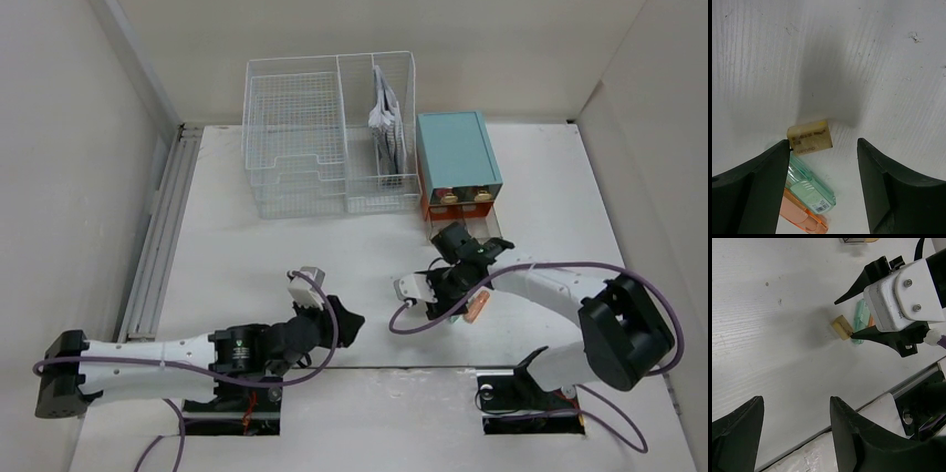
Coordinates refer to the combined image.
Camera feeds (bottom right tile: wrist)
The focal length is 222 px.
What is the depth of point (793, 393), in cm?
28.4
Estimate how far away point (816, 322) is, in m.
0.325
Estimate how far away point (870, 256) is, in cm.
42.9
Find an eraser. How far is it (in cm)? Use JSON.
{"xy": [842, 328], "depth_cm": 33.6}
